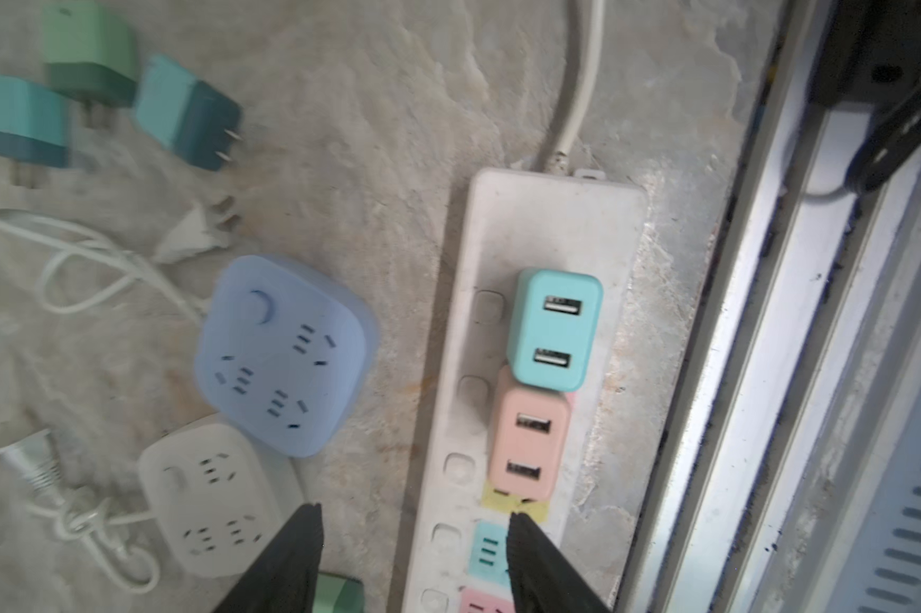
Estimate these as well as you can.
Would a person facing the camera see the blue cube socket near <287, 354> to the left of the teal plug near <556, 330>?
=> no
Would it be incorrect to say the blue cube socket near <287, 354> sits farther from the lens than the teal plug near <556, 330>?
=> no
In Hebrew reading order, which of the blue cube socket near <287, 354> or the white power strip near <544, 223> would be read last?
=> the blue cube socket
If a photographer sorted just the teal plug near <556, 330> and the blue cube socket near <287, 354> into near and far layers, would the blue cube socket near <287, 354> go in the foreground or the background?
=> the background
